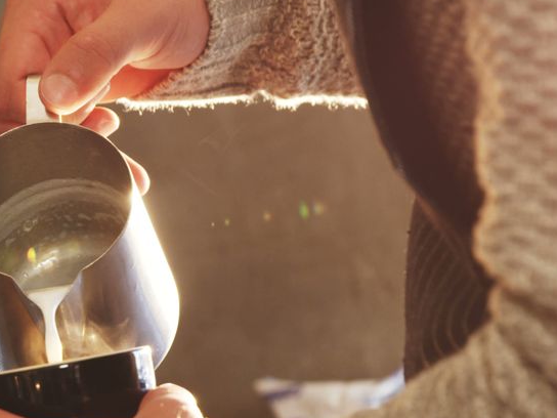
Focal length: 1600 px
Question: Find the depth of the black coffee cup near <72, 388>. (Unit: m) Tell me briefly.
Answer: Depth: 0.716 metres.

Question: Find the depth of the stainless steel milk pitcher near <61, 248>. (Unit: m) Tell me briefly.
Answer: Depth: 0.912 metres.

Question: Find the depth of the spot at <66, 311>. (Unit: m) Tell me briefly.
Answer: Depth: 0.797 metres.

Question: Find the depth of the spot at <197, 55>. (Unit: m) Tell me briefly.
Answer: Depth: 0.993 metres.

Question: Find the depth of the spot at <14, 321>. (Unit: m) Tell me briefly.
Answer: Depth: 0.801 metres.

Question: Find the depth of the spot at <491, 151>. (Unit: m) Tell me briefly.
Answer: Depth: 0.608 metres.

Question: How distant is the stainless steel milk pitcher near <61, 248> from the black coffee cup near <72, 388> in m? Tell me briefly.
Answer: roughly 0.206 metres

